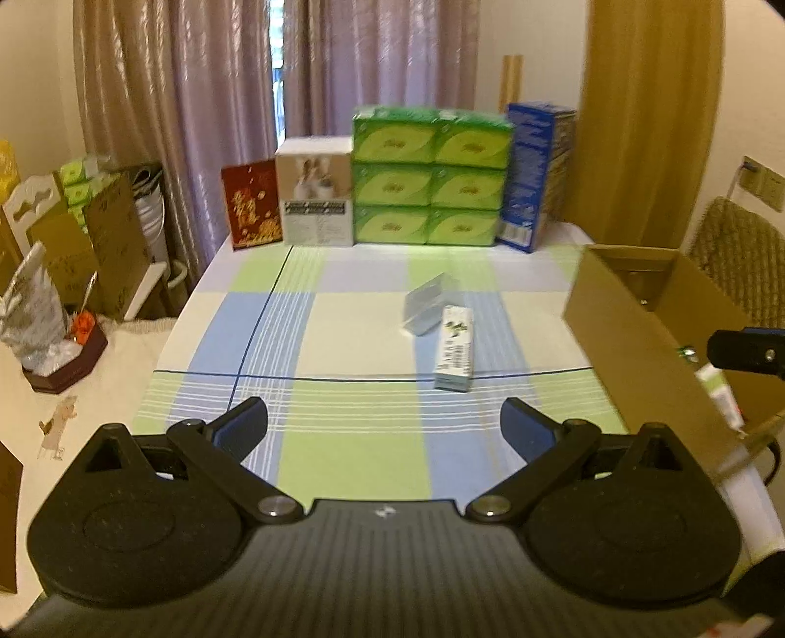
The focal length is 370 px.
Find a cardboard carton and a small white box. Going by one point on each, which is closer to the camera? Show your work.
Cardboard carton: at (639, 304), depth ≈ 33.9 cm
Small white box: at (454, 353), depth ≈ 43.2 cm
Comparison: 33.9 < 43.2
Closer to the camera: cardboard carton
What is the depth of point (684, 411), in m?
0.26
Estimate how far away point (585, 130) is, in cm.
66.6
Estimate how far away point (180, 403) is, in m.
0.39
